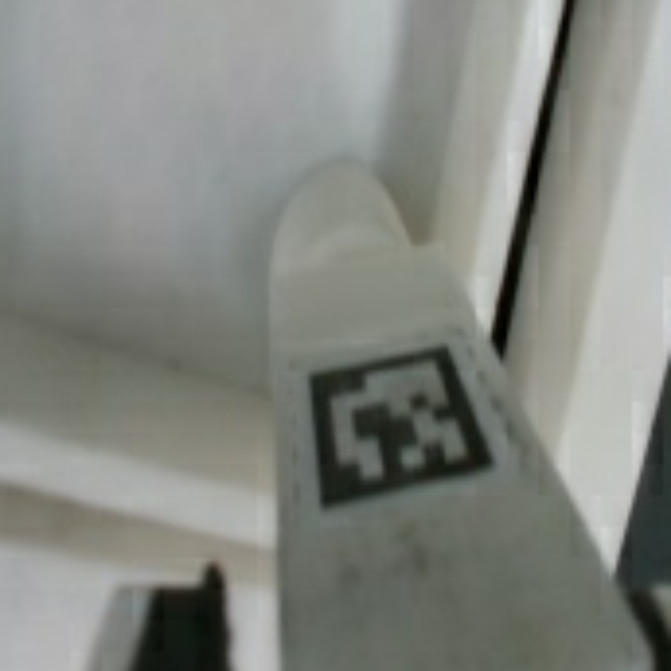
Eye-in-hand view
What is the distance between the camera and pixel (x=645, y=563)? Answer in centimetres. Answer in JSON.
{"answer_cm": 17.6}
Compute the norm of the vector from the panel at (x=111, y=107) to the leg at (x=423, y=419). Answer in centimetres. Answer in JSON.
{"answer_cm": 8.4}
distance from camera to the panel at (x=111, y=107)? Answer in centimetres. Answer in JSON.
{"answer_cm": 12.9}
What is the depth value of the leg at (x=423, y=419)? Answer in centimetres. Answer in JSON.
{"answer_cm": 7.6}
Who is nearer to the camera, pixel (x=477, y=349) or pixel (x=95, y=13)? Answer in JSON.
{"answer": "pixel (x=477, y=349)"}
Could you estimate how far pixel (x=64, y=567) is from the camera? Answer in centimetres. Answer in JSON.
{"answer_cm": 12.1}
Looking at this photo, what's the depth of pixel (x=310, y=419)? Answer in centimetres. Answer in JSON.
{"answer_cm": 7.8}
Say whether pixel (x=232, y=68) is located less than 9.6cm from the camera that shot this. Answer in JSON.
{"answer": false}
